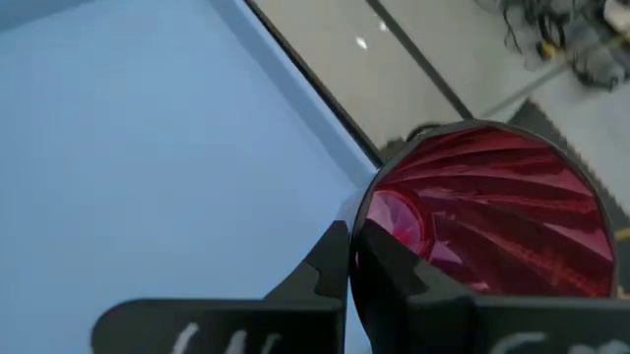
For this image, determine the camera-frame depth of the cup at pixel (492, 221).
142 mm

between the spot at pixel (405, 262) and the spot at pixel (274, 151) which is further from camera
the spot at pixel (274, 151)

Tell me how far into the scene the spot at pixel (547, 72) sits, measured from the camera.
1934 mm

